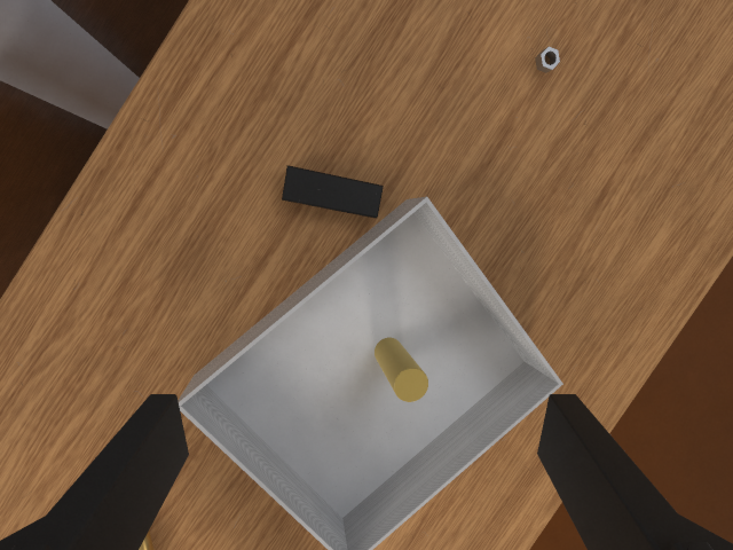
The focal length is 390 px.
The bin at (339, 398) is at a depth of 13.7 inches.
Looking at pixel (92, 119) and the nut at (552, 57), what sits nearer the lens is the nut at (552, 57).
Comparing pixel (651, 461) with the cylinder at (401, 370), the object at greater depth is pixel (651, 461).
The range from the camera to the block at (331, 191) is 12.1 inches.
